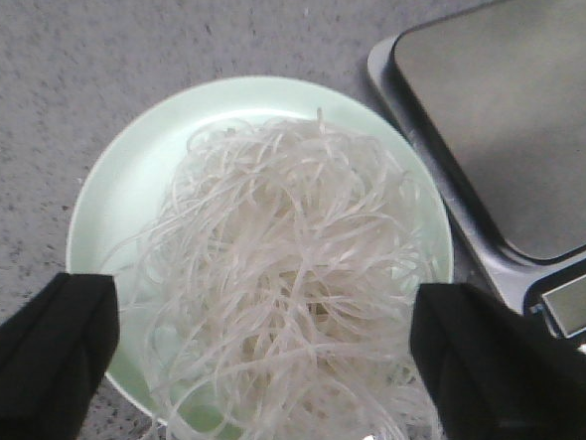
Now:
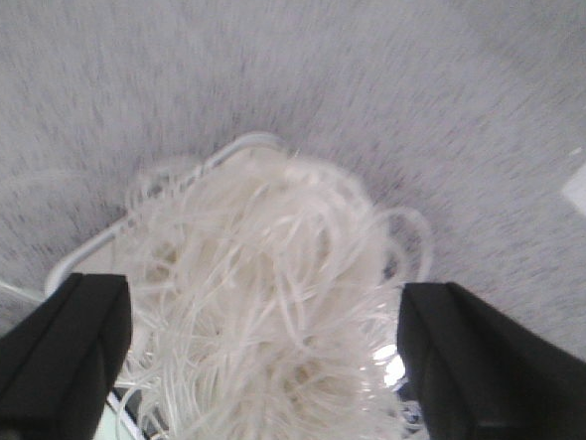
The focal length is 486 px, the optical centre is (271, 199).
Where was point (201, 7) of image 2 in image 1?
out of view
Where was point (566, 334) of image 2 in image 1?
out of view
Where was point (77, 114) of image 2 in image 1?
out of view
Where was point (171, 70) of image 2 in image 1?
out of view
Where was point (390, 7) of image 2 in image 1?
out of view
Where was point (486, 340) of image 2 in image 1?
on the gripper
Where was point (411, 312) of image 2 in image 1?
on the gripper
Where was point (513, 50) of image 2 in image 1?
out of view
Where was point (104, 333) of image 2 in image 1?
on the gripper
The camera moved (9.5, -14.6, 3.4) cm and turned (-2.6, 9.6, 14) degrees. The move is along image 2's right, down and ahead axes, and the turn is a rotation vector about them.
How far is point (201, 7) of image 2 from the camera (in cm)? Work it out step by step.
In image 1: out of view, so can't triangulate
Estimated depth ≈ 34.4 cm
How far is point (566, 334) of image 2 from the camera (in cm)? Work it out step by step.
In image 1: out of view, so can't triangulate
Estimated depth ≈ 29.9 cm
